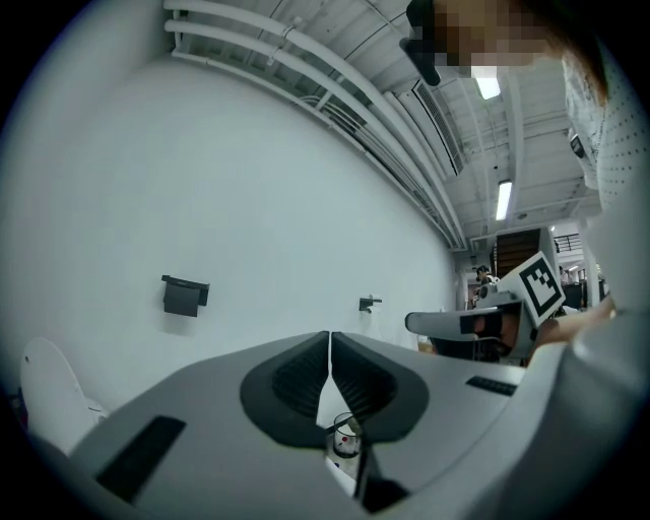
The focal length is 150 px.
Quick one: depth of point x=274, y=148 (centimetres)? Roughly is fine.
81
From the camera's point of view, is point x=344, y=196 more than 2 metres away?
no
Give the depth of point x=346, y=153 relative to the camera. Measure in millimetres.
1247
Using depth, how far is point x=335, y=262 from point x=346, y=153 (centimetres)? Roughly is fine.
103
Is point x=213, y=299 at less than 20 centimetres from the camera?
no
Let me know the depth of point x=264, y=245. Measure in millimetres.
732
